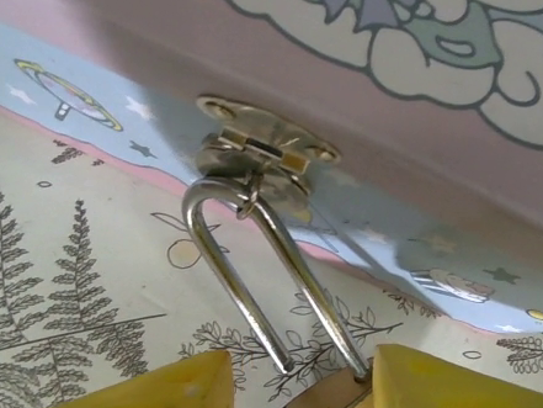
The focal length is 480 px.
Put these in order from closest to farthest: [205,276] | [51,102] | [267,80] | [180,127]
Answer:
[267,80]
[180,127]
[51,102]
[205,276]

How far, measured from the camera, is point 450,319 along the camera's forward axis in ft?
0.436

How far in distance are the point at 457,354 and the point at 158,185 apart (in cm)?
9.4

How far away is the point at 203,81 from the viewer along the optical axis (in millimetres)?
65

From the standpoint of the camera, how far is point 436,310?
0.130 metres

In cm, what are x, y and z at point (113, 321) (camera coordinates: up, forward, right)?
(-2.9, 12.1, -3.9)

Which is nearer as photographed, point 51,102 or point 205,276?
point 51,102

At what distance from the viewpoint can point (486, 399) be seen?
7.0 centimetres

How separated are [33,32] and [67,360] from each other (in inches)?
3.09

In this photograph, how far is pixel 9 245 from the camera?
0.403ft

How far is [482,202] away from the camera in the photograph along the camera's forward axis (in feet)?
0.209

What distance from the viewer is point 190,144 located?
0.299ft

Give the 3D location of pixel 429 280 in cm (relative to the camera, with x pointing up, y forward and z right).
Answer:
(-1.7, 10.7, 3.6)

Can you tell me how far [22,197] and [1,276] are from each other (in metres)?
0.020

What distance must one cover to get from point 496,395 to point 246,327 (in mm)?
68

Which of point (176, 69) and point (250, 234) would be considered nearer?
point (176, 69)

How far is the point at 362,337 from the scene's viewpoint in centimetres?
12.8

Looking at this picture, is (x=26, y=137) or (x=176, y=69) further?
(x=26, y=137)

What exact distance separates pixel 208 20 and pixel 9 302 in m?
0.092

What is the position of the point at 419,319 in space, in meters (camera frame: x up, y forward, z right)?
(-0.032, 0.132, 0.041)

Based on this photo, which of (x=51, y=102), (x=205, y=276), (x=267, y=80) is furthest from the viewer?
(x=205, y=276)

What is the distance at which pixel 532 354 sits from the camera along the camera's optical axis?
133mm

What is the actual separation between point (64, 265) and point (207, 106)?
0.075m
